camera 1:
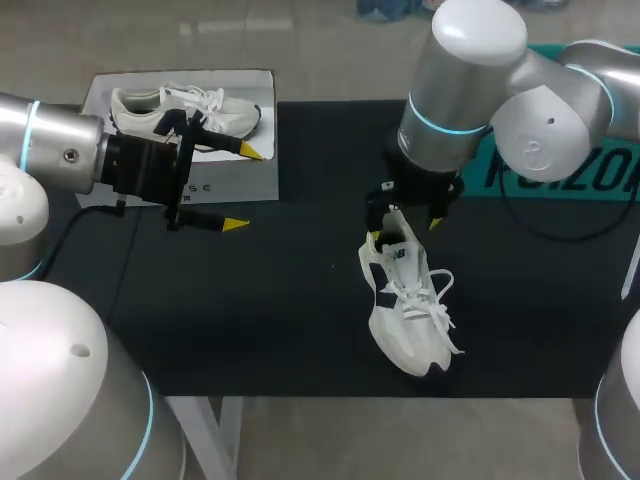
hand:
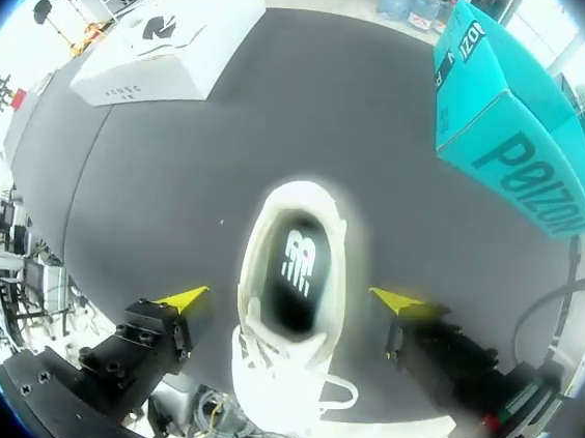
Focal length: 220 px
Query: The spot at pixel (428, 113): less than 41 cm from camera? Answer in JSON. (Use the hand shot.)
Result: {"answer": true}
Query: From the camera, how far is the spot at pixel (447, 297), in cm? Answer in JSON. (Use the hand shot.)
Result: {"answer_cm": 22.1}
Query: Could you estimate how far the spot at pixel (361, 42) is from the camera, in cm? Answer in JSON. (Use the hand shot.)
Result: {"answer_cm": 28.2}
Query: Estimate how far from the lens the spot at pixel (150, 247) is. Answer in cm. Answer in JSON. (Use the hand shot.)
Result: {"answer_cm": 25.4}
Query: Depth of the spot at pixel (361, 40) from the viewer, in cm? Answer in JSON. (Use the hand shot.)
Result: {"answer_cm": 28.3}
